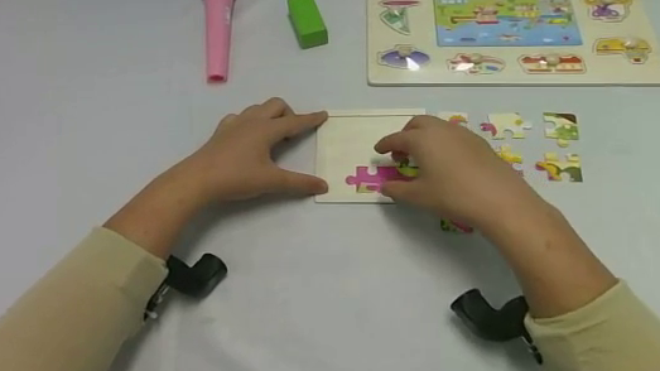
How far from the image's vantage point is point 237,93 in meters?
0.619

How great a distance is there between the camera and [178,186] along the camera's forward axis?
1.538ft

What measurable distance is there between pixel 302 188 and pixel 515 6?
1.112ft

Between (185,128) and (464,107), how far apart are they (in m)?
0.289

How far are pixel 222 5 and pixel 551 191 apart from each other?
40.2 centimetres

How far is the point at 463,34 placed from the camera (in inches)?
24.73

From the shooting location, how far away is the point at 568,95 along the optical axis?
59.5 centimetres

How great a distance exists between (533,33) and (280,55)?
0.276 meters

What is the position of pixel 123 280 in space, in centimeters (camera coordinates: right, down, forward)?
(-14.8, 7.5, 43.3)

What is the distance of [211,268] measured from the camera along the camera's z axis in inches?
20.49

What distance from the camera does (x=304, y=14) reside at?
622mm

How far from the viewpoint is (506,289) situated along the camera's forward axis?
1.716 feet

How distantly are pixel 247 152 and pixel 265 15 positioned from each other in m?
0.234

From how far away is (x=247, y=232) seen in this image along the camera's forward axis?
55.2 cm

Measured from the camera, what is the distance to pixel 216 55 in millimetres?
620

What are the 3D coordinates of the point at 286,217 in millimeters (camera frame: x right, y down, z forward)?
(-40, 32, 559)

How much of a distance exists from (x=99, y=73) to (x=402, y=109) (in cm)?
34.2

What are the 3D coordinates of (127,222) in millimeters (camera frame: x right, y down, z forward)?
(-156, 32, 460)
